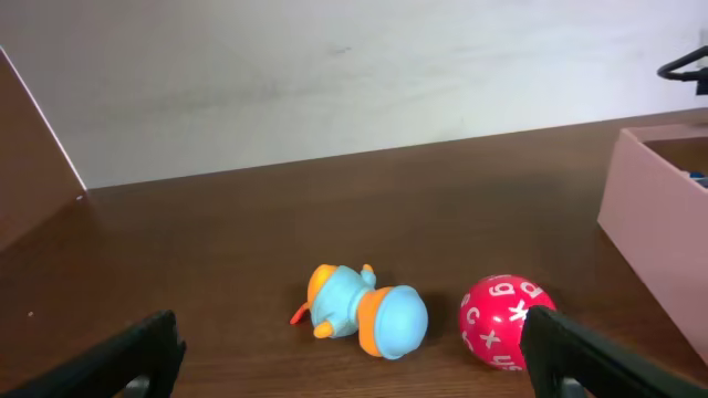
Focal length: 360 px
[request] Point (440, 220) is less than 260 millimetres from camera, true? Yes or no?
[reply] no
[request] Guess how far point (615, 94) is from the lens. Give it in millimeters. Digits only.
[reply] 567
[request] What's the z-distance of point (212, 129) from the camera (millimeters)? Digits only.
[reply] 610
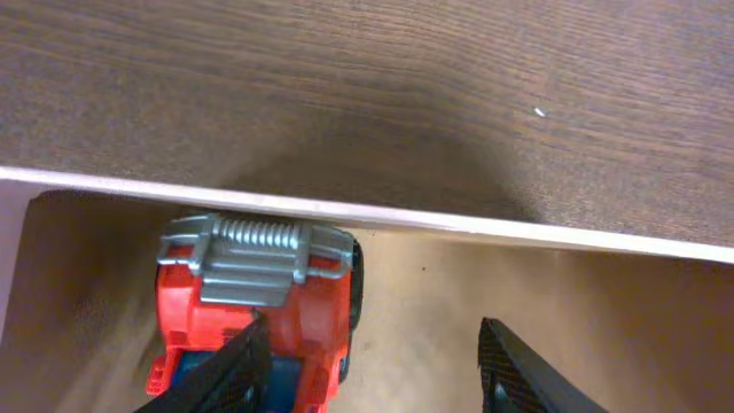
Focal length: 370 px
[request] The red toy truck near (258, 286) is less than 200 millimetres from camera, true? Yes or no?
[reply] yes
[request] Guess how far point (446, 181) is from the lens. Give it in millimeters. Digits only.
[reply] 187
[request] What's the z-distance of point (432, 26) from the camera (millimeters)? Digits only.
[reply] 193
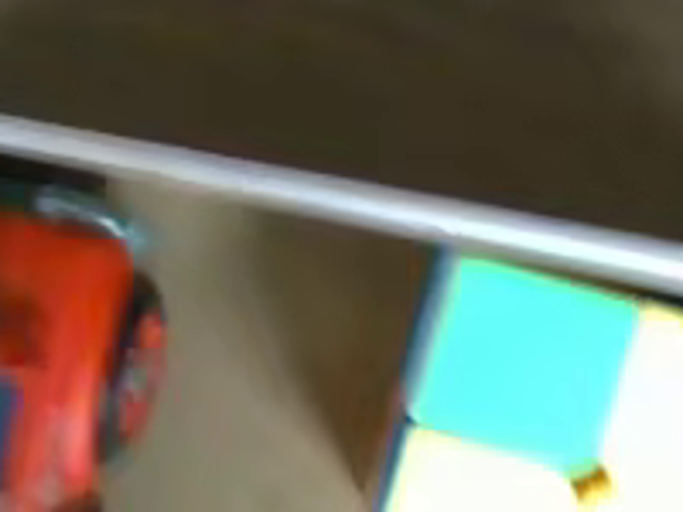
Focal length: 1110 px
[request] Point (18, 500) is less than 300 millimetres from camera, true? Yes or no?
[reply] yes
[request] Guess how far point (151, 329) is from the lens. Give it in millimeters. Digits only.
[reply] 195
[request] What's the z-distance of the cube near (606, 476) from the camera (millimeters)? Digits only.
[reply] 156
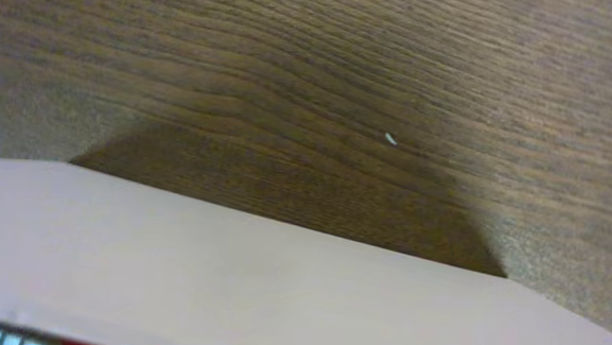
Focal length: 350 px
[request] Point (528, 154) is less than 200 millimetres from camera, true? Yes or no?
[reply] yes
[request] Guess how far point (476, 222) is from the lens. Give it in millimeters. Digits only.
[reply] 138
[request] What's the z-distance of point (475, 143) from the camera (millimeters)? Digits only.
[reply] 138
